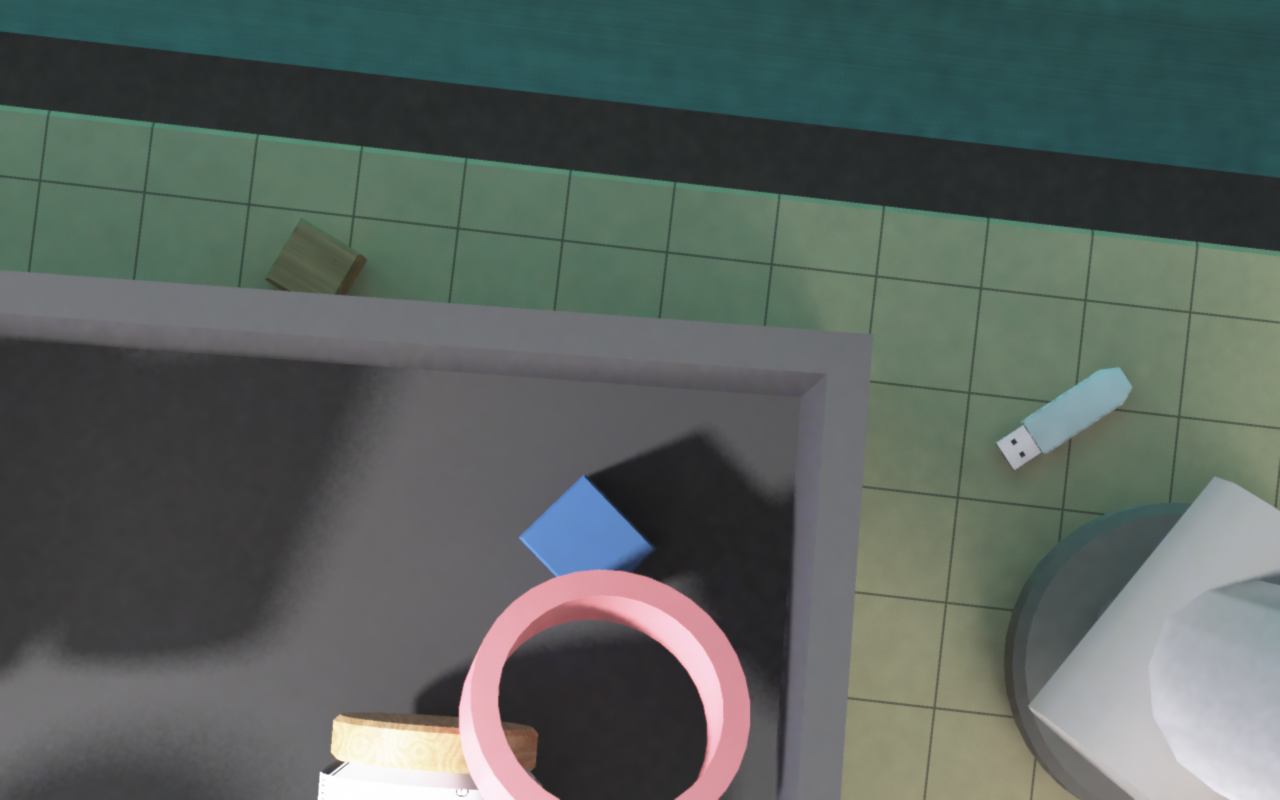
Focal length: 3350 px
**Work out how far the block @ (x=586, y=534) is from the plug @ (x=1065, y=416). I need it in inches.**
7.0

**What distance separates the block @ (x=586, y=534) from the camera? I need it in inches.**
45.5

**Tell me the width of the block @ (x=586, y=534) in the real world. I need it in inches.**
1.2

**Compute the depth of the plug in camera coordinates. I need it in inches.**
46.8

